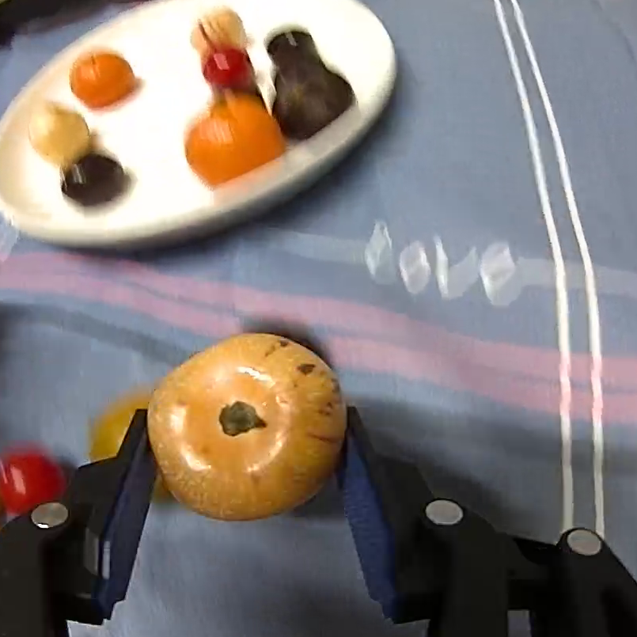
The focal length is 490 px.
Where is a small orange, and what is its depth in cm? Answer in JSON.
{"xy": [236, 137], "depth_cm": 20.6}
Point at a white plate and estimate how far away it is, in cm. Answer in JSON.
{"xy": [336, 26], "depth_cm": 27.1}
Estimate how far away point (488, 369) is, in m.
0.161
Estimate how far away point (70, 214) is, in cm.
25.1
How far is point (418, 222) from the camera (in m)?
0.204
